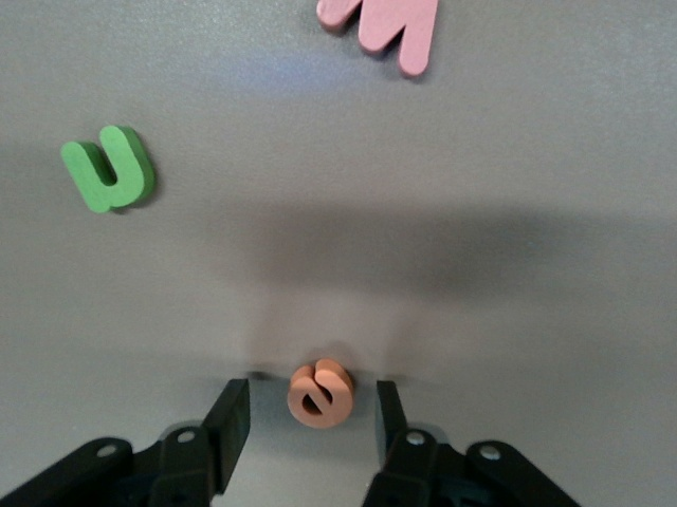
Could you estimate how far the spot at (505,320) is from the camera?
15.2 cm
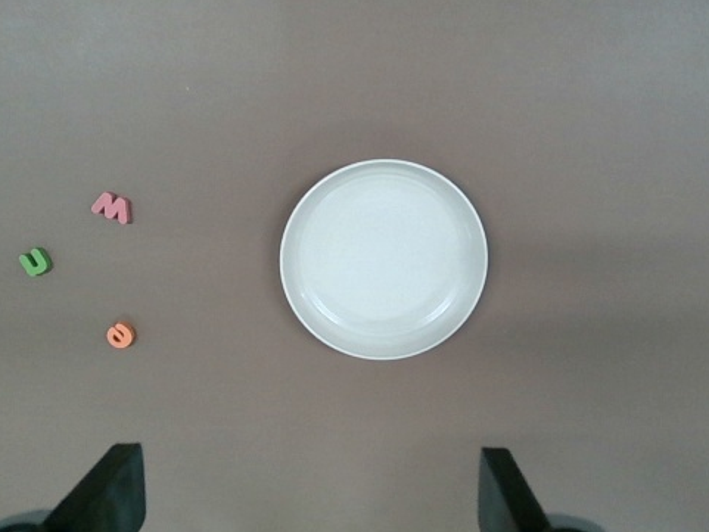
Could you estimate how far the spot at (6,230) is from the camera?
56.1 cm
